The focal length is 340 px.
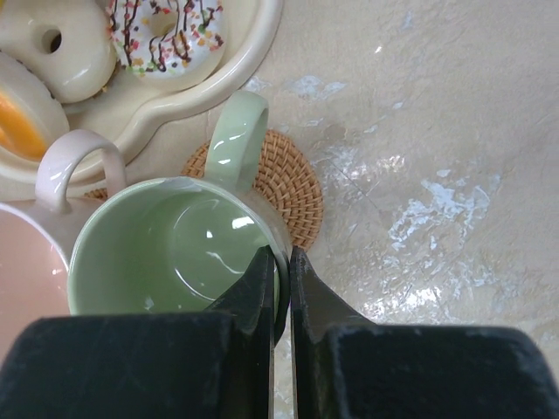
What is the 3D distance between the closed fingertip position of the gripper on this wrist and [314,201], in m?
0.082

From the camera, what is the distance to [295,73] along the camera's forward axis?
22.2 cm

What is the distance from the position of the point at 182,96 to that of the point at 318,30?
9.6 cm

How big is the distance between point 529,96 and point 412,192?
0.305 feet

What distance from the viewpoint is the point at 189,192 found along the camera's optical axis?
6.01 inches

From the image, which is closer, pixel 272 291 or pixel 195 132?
pixel 272 291

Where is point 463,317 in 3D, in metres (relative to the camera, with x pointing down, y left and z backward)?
(0.069, -0.119, -0.229)

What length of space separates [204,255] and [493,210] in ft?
0.603

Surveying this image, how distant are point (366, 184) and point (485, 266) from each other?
0.096 meters

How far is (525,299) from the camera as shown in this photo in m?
0.225

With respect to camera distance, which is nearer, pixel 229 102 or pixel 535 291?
pixel 229 102

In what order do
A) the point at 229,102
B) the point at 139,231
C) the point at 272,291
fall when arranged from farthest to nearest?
1. the point at 139,231
2. the point at 229,102
3. the point at 272,291

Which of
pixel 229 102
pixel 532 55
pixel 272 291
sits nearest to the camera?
pixel 272 291

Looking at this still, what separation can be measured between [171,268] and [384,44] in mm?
186

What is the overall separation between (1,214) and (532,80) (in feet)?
0.990

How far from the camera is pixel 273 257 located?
12.9 centimetres

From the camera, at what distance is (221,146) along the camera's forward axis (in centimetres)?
12.8

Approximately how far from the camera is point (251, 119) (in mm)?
128

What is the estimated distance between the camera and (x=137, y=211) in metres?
0.143

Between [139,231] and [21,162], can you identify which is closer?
[139,231]

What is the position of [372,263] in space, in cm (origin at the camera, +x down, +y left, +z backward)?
(3.2, -5.8, -23.0)

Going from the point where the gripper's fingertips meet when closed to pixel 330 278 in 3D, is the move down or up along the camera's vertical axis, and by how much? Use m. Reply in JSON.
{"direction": "down", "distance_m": 0.025}

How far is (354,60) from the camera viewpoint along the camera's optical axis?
21.9cm

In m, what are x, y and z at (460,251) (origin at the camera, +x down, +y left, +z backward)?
(0.024, -0.115, -0.225)

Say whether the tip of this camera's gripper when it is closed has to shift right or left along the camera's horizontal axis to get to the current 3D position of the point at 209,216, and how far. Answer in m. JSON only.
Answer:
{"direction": "left", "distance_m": 0.036}

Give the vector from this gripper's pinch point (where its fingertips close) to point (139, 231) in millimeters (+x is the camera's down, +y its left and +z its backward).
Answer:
(-10, 64, -3)

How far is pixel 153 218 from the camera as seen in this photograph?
6.08 inches
